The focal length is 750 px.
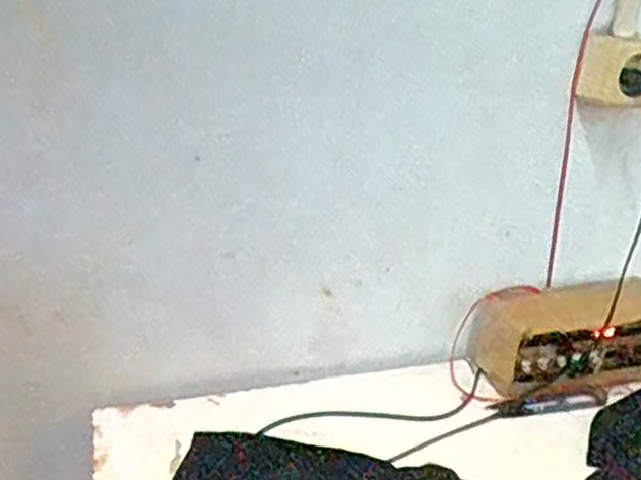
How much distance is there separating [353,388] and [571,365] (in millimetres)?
207

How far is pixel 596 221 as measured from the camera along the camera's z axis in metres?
0.76

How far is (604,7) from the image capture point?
2.201 ft

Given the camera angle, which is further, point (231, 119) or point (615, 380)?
point (615, 380)

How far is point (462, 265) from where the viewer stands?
0.74m

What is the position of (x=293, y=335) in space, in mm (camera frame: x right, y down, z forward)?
(-26, 91, 715)

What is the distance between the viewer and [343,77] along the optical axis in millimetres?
630

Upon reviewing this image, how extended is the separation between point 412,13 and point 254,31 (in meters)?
0.16

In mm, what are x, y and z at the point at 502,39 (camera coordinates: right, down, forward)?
(163, -181, 678)

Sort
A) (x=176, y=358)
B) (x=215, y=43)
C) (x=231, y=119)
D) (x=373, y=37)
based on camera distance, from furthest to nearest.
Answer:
(x=176, y=358)
(x=373, y=37)
(x=231, y=119)
(x=215, y=43)

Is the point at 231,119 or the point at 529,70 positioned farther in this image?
the point at 529,70

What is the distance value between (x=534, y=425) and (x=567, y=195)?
0.23 m

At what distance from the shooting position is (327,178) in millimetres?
663

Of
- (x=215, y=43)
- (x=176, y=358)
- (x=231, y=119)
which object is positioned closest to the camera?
(x=215, y=43)

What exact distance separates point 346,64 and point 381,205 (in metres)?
0.14

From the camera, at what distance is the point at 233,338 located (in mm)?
698

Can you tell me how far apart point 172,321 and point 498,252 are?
1.056 feet

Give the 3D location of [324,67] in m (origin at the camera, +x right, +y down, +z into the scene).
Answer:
(0.003, -0.141, 0.613)

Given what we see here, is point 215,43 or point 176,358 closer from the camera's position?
point 215,43

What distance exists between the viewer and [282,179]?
2.096ft

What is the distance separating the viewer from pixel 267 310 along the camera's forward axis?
695 millimetres

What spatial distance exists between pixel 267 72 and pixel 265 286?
0.665 ft

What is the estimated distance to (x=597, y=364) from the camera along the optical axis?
28.19 inches
